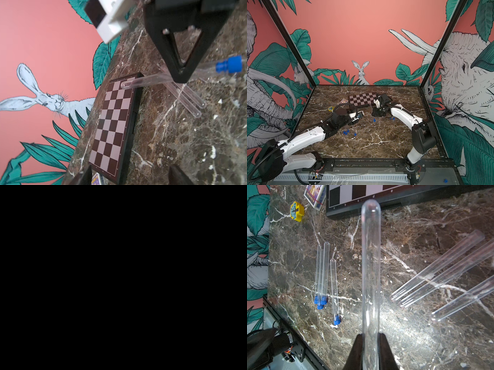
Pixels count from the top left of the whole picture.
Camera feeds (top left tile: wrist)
forward reach from fingertips to the blue stopper at (229,64):
61 millimetres
the blue stopper at (229,64) lateral displacement from the gripper axis:
102 millimetres to the right
Cam-frame TCP up/down to face the blue stopper at (229,64):
up
